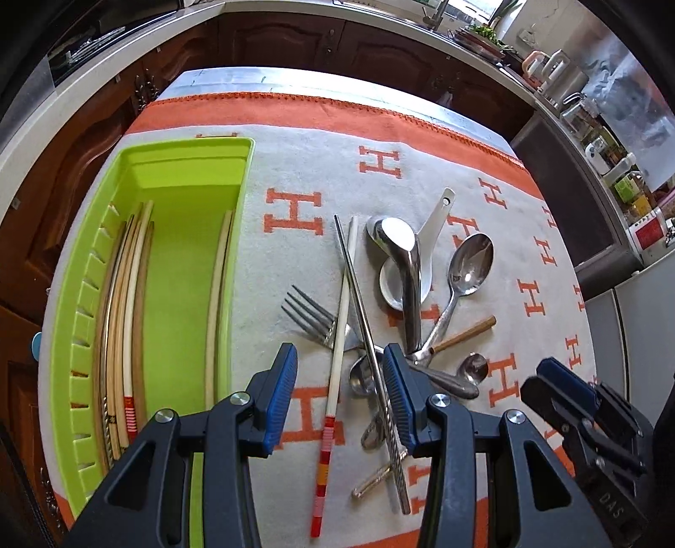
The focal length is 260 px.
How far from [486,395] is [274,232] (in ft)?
0.713

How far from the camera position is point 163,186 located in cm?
17.4

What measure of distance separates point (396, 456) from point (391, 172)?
0.829ft

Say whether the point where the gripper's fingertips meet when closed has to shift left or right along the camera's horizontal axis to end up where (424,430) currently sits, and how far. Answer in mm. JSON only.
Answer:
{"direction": "right", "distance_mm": 28}

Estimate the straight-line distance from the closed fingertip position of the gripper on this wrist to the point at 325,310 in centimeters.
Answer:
4.5

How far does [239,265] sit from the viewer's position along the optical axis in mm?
170

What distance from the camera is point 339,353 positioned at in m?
0.161

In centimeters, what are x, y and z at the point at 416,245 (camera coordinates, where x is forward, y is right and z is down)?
(18.6, 6.0, -3.0)

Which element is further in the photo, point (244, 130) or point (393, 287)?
point (244, 130)

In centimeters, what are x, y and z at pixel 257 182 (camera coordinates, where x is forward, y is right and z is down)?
(20.1, -6.7, -8.8)

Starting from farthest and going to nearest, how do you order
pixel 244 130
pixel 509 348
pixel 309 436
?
pixel 244 130, pixel 509 348, pixel 309 436

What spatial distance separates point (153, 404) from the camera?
0.120 metres

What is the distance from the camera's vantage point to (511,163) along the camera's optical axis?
1.191 feet

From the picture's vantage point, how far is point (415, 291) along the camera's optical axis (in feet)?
0.576

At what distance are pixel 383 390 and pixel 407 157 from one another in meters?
0.244

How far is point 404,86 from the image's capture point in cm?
62.9

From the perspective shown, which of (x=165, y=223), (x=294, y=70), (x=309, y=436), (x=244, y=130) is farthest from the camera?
(x=294, y=70)

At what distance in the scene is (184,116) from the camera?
0.709ft

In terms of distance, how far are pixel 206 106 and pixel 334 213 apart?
224 mm

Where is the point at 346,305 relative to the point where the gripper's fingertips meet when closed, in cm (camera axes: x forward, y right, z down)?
(4.3, 0.7, -2.2)

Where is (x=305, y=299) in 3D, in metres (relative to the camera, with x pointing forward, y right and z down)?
(0.174, -0.020, 0.009)

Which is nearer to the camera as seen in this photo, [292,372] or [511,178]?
[292,372]

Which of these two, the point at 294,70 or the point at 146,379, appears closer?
the point at 146,379

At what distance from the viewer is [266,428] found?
0.070 metres

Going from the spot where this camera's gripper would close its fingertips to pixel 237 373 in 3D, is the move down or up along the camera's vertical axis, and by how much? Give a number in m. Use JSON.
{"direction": "down", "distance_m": 0.019}

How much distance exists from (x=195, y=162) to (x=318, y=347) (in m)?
0.168

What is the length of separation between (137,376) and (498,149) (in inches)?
23.72
